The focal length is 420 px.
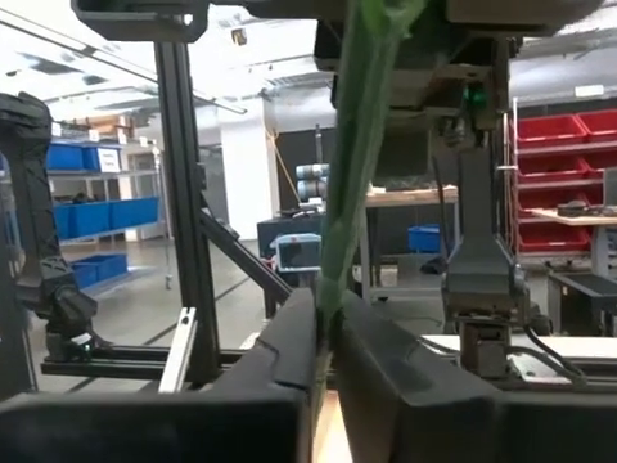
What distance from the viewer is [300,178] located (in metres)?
2.597

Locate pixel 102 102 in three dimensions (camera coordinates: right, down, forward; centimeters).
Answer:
(-212.0, -132.6, 413.8)

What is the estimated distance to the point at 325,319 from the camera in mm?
93

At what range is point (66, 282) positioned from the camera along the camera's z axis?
24.51 inches

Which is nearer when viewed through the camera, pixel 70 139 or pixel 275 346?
pixel 275 346

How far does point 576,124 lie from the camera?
3785 mm

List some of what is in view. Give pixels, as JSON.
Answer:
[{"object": "green stem", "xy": [356, 153]}]

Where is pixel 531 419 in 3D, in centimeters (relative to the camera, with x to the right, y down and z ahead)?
(1.9, 1.6, 3.6)

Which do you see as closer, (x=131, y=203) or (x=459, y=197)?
(x=459, y=197)

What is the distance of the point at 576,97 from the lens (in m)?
3.949

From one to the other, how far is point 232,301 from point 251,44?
2.847m

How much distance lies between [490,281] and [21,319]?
2597 mm

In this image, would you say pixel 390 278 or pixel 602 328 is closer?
pixel 602 328

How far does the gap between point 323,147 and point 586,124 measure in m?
2.438

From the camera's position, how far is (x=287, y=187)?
4730 mm

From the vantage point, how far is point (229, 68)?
15.407ft

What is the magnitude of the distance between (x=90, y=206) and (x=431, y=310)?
2.894 m

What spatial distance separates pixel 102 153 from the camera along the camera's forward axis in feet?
11.624
